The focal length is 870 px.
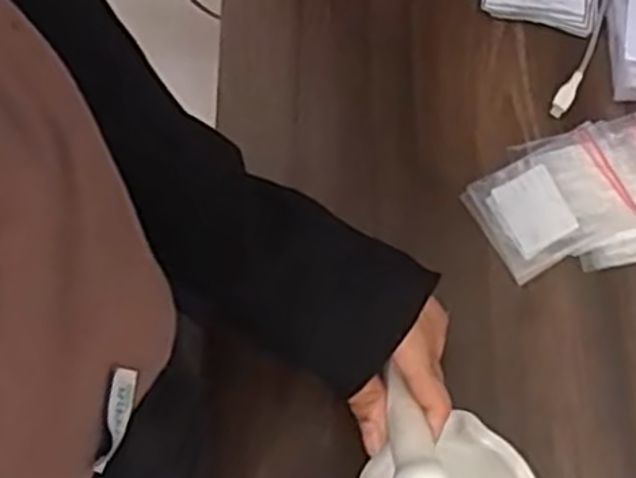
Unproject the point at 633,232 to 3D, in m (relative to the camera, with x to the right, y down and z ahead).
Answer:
(0.201, -0.004, 0.534)

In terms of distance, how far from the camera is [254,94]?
613 millimetres

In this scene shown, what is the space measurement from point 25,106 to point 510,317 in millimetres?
358

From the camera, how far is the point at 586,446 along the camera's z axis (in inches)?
19.81

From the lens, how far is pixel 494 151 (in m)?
0.566

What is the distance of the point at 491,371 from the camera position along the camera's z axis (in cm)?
52.8

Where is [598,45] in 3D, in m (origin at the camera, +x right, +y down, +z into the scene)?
(0.195, -0.134, 0.585)

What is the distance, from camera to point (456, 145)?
1.864ft

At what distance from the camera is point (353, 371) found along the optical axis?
1.413ft

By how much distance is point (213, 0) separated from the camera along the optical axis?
0.795 m

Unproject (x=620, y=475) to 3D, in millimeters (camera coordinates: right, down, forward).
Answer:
(178, 140, 493)

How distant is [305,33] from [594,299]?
0.267m

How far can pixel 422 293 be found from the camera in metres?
0.422

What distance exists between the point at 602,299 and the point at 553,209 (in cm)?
6.5

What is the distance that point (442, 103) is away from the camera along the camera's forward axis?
0.573 m

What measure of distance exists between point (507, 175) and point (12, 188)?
369mm
